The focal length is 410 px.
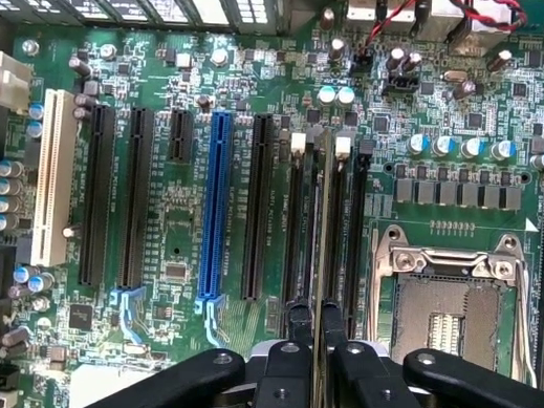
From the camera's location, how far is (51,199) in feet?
0.651

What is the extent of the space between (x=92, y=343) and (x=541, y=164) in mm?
238

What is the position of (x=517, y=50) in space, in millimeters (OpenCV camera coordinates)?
(121, -76, 199)

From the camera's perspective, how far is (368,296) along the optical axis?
0.200 metres

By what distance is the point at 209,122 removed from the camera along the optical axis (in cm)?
20.9

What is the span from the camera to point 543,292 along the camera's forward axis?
194mm

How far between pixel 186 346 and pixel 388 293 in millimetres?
104

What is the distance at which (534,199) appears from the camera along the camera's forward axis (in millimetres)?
197

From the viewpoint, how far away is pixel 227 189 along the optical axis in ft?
0.676

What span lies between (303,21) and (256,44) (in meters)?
0.027

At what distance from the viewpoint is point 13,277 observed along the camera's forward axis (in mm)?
212

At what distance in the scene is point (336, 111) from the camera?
205 millimetres

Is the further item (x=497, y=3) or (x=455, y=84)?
(x=455, y=84)

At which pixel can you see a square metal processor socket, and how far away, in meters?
(447, 300), 0.197 meters

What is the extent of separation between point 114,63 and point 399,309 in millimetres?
190

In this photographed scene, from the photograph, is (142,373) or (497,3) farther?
(142,373)

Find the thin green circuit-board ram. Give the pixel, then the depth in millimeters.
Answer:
(317, 236), 201 millimeters

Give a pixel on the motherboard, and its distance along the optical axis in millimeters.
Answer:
[449, 110], 201 millimeters

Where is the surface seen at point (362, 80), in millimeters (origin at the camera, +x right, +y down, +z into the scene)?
(45, -62, 204)
